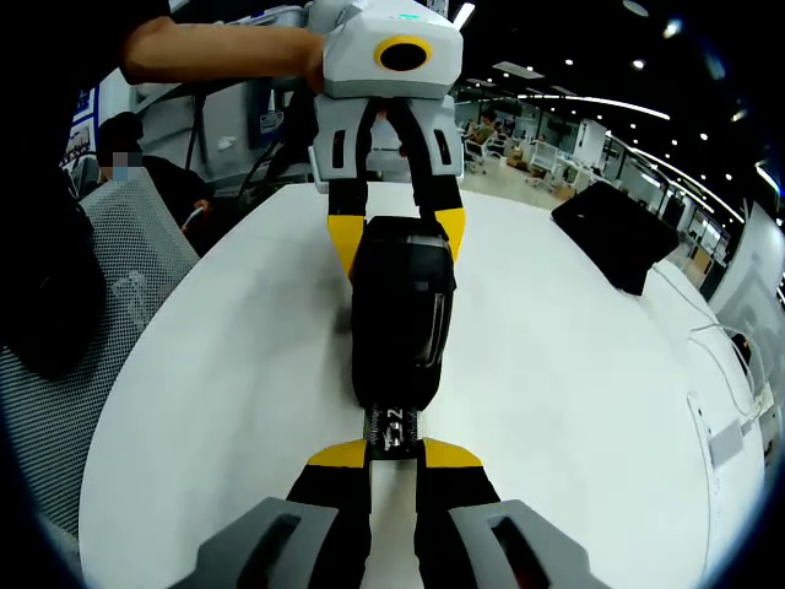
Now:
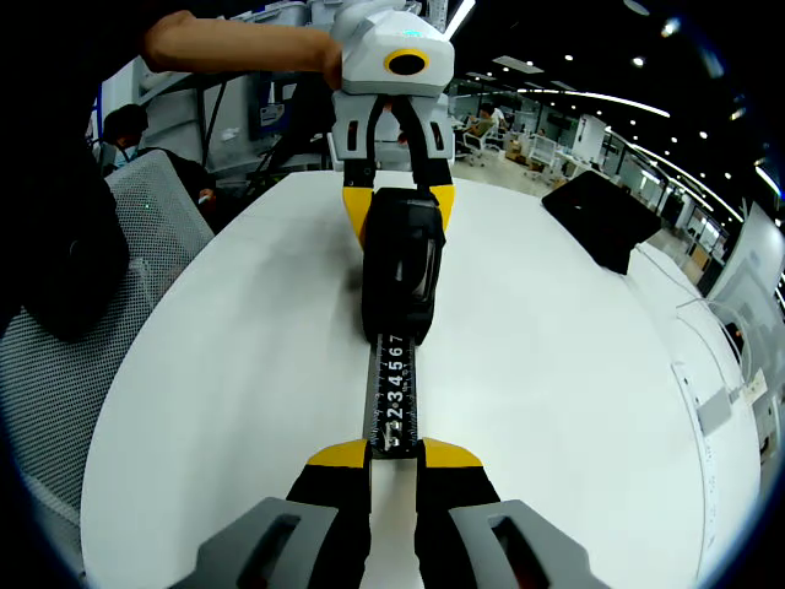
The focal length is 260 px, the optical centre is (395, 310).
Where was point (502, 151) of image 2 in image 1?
[503, 158]
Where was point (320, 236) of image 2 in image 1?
[311, 261]
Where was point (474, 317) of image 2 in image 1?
[483, 363]
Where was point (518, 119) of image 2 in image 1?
[518, 125]
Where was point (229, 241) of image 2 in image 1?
[214, 265]
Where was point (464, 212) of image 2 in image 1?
[470, 230]
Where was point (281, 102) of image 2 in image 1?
[281, 109]
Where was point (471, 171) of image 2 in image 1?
[473, 178]
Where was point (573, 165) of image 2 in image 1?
[574, 170]
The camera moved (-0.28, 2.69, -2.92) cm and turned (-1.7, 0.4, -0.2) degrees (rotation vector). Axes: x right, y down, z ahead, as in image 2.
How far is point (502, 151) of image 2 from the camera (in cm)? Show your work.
Match in image 1: (503, 158)
Lens distortion: too large to triangulate
Depth by eye ≈ 407.9 cm
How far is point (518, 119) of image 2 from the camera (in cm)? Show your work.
Match in image 1: (518, 125)
Lens distortion: too large to triangulate
Depth by eye ≈ 388.8 cm
